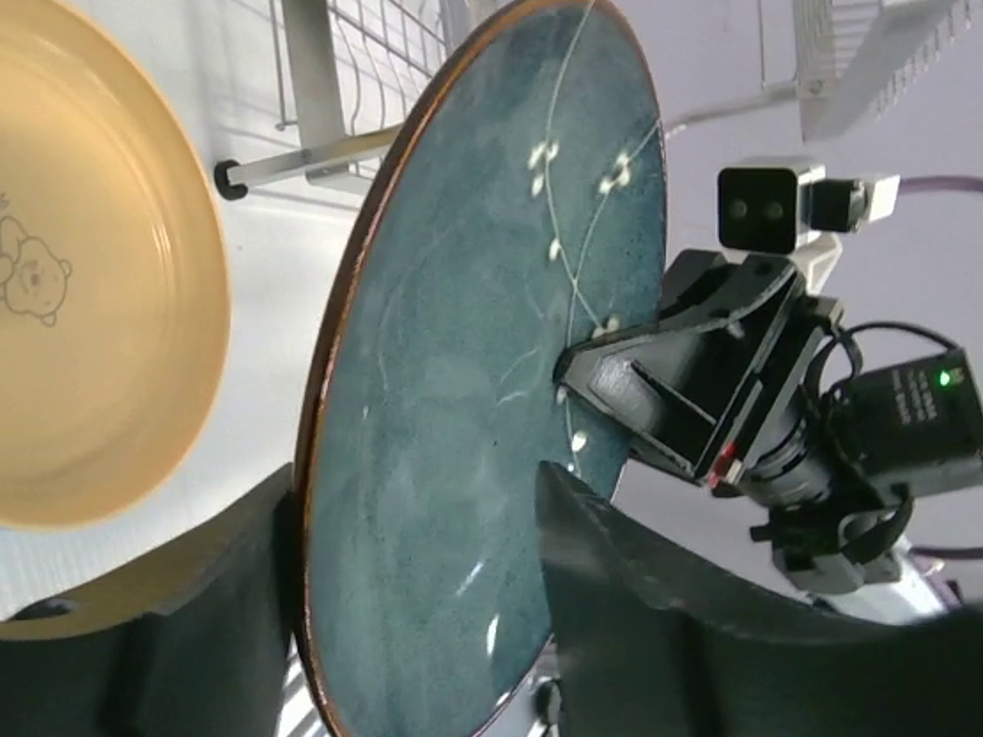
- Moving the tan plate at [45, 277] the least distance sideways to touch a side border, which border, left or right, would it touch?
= left
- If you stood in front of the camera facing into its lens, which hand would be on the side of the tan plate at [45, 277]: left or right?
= right
